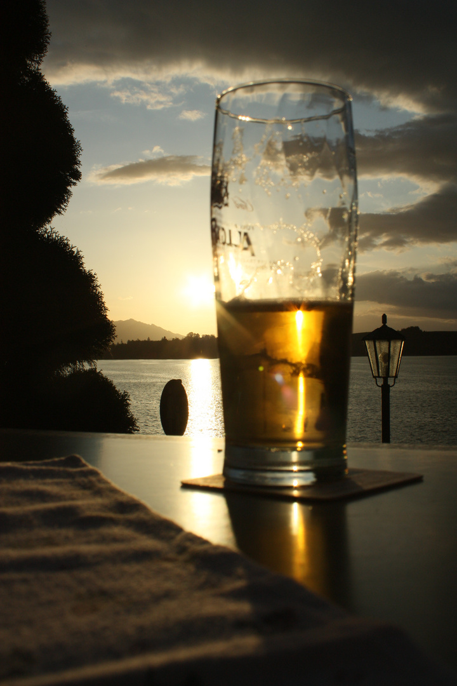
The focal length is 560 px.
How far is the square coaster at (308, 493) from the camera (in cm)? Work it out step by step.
Edges: (182, 487), (423, 476)
Physical span ≈ 21.7 cm
Span in the image = sqrt((423 - 182)^2 + (487 - 476)^2) = 241 px
Depth = focal length * physical span / span in the image = 560 * 21.7 / 241 = 50.4 cm
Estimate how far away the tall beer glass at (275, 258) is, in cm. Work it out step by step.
Edges: (282, 81), (282, 486)
Physical span ≈ 39.3 cm
Span in the image = 486 - 81 = 405 px
Depth = focal length * physical span / span in the image = 560 * 39.3 / 405 = 54.3 cm
